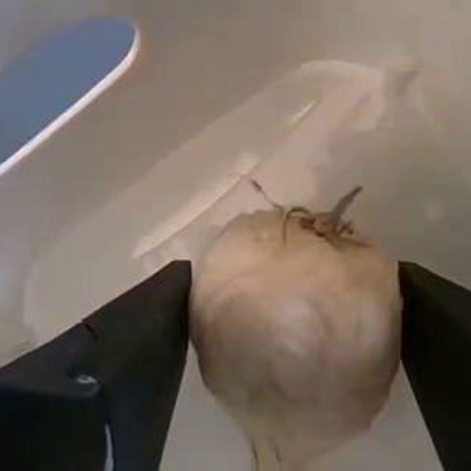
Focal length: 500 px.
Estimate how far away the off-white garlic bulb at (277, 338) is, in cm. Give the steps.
Actual size: about 4.0 cm
Edges: (196, 356), (400, 313)
Size in the image = sqrt((400 - 196)^2 + (356 - 313)^2) = 208 px
Distance = focal length * actual size / size in the image = 500 * 4.0 / 208 = 9.6 cm
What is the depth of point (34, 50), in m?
0.147
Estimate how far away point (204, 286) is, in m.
0.098
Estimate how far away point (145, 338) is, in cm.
7.6
